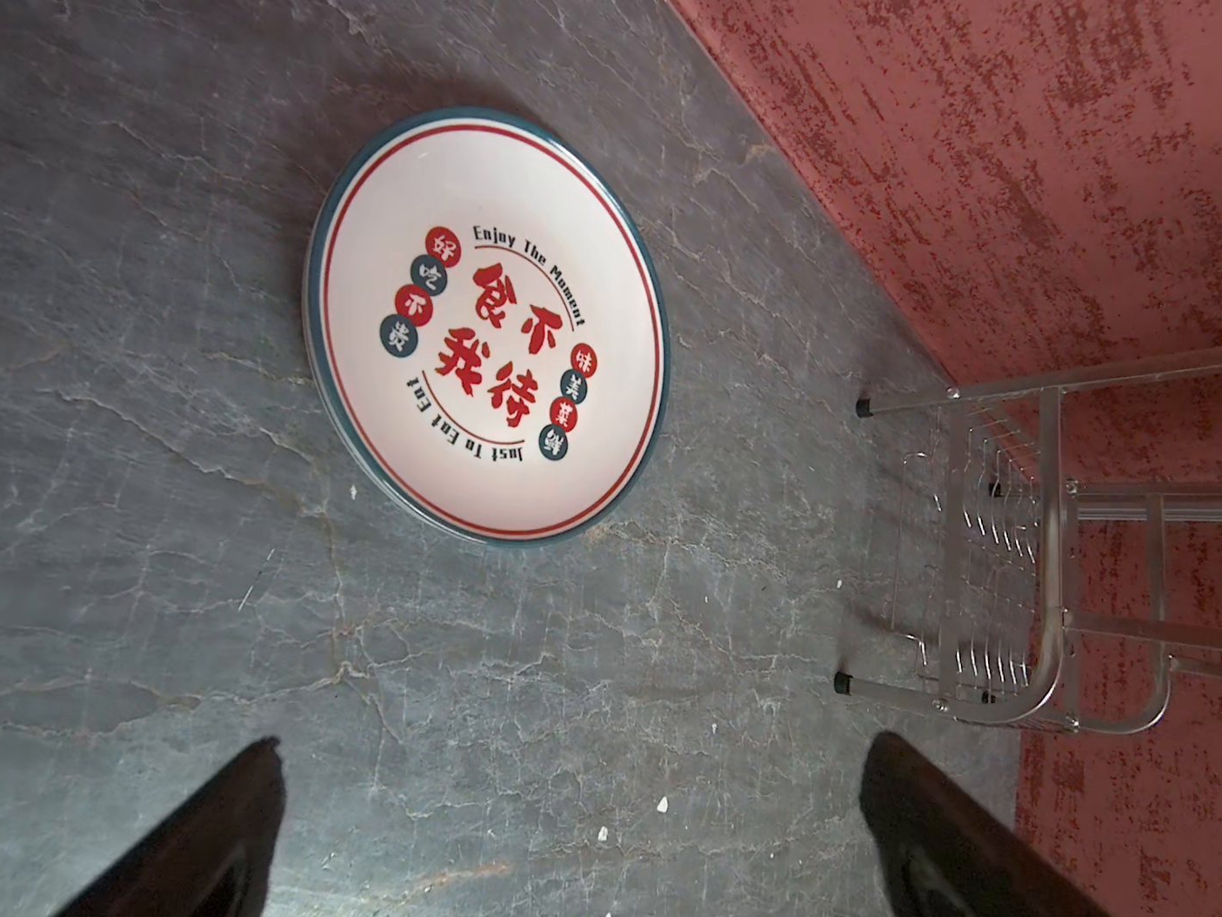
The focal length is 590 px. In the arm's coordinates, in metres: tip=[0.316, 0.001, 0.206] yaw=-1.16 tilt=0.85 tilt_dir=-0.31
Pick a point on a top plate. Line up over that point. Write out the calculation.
Top plate: pixel (484, 295)
Where the gripper would land: (296, 612)
Offset right in the picture ≈ 0.078 m
Offset up in the picture ≈ 0.143 m
Picture right, in the arm's axes = (cos(yaw), sin(yaw)) = (cos(-1.16), sin(-1.16)) = (0.399, -0.917)
Picture up, in the arm's axes = (-sin(yaw), cos(yaw)) = (0.917, 0.399)
Move = offset right × picture right + offset up × picture up = 0.078 × (0.399, -0.917) + 0.143 × (0.917, 0.399) = (0.162, -0.014) m
Target = tip + move = (0.316, 0.001) + (0.162, -0.014) = (0.478, -0.013) m
Distance to move = √(0.162² + (-0.014)²) = 0.163 m
Lined up already (within 0.02 m)? 0.163 ≥ 0.02, so no
